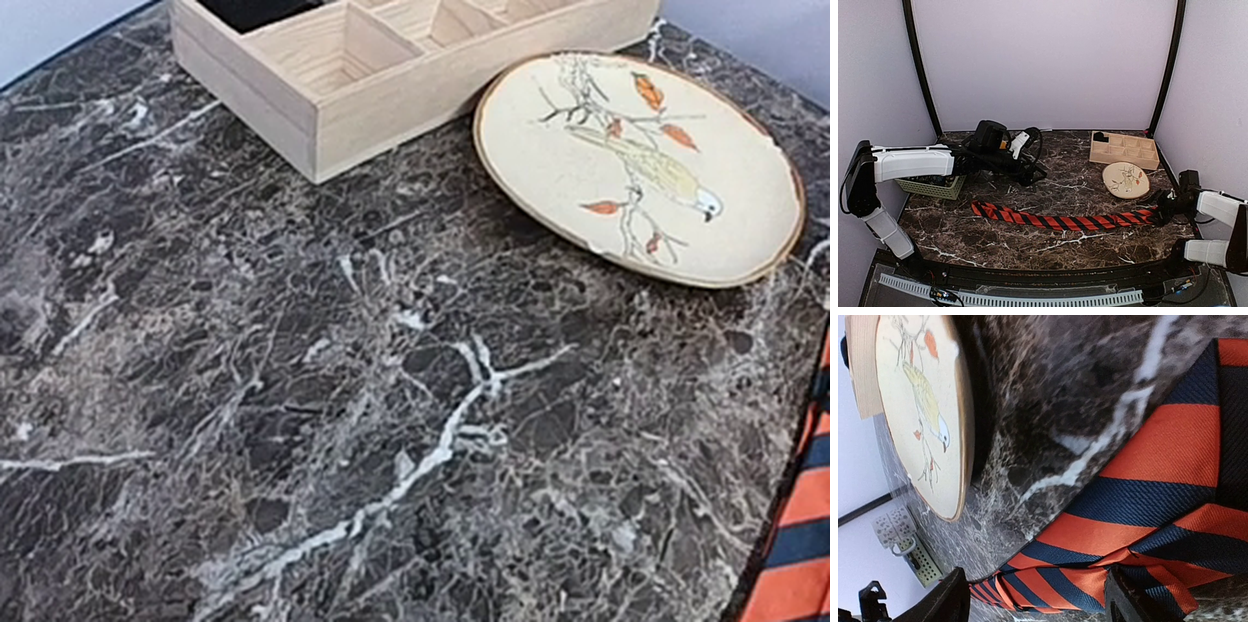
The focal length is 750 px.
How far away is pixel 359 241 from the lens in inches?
14.87

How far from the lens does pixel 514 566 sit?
11.02 inches

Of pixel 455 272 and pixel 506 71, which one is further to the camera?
pixel 506 71

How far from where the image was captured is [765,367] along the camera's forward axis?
0.354 metres

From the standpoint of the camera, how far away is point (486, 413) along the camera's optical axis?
0.323 m

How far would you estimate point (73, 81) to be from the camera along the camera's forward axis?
447 millimetres

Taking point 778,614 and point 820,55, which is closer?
point 778,614

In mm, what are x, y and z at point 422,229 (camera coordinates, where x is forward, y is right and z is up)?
(386, 4, 42)

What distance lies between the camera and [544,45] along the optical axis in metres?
0.457

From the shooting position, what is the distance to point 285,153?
0.409 m

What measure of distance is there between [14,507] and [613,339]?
28.3 cm

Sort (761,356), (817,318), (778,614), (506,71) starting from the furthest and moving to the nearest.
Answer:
1. (506,71)
2. (817,318)
3. (761,356)
4. (778,614)

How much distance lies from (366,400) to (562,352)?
0.314 feet

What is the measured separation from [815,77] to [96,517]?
64.1 cm

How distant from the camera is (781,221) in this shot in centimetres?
39.2

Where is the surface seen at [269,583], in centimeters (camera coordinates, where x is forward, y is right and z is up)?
(26.7, -5.6, -10.1)

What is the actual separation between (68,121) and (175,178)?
0.097 metres

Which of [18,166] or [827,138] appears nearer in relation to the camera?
[18,166]

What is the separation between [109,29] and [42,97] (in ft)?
0.279

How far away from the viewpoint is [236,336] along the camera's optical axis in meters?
0.336

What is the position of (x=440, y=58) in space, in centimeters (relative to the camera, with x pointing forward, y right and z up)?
(39.8, 1.2, 14.0)

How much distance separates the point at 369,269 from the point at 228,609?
6.94 inches

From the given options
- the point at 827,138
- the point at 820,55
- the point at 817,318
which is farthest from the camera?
the point at 820,55
